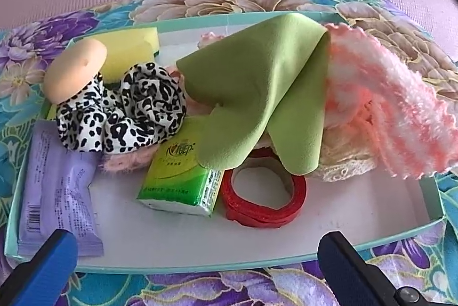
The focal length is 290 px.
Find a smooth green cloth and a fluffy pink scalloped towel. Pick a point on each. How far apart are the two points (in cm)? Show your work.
Smooth green cloth: pixel (261, 78), depth ≈ 14.3 cm
Fluffy pink scalloped towel: pixel (373, 92), depth ≈ 12.0 cm
Gap across the image ≈ 5.3 cm
Depth gap = 14.3 - 12.0 = 2.3 cm
Total distance = √(gap across the image² + depth gap²) = √(5.3² + 2.3²) = 5.8 cm
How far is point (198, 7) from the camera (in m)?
0.338
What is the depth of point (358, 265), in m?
0.077
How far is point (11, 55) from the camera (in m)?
0.338
